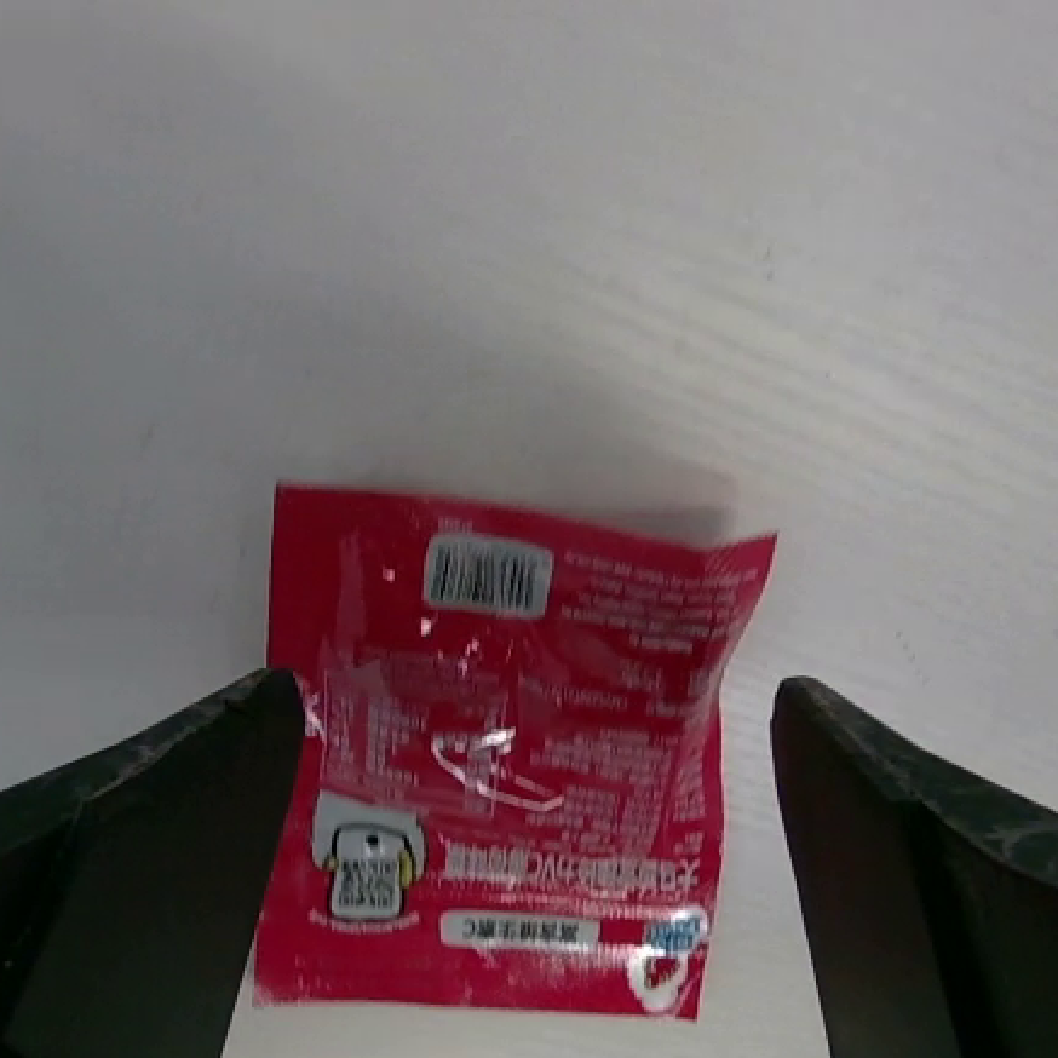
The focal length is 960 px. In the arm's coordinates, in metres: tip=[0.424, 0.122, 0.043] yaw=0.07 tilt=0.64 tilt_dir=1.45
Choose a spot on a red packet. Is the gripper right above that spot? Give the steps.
Red packet: at (512, 739)
Going straight down, the gripper lands at: (522, 665)
Gap right in the picture ≈ -0.002 m
Gap up in the picture ≈ -0.014 m
Picture right, in the arm's axes = (cos(yaw), sin(yaw)) = (cos(0.07), sin(0.07)) = (0.998, 0.070)
Picture up, in the arm's axes = (-sin(yaw), cos(yaw)) = (-0.070, 0.998)
Move = gap right × picture right + gap up × picture up = -0.002 × (0.998, 0.070) + (-0.014) × (-0.070, 0.998) = (-0.001, -0.014) m
New position = tip + move = (0.424, 0.122) + (-0.001, -0.014) = (0.423, 0.108) m
Distance to move = √((-0.001)² + (-0.014)²) = 0.014 m
Lined up (within 0.02 m)? 0.014 < 0.02, so yes
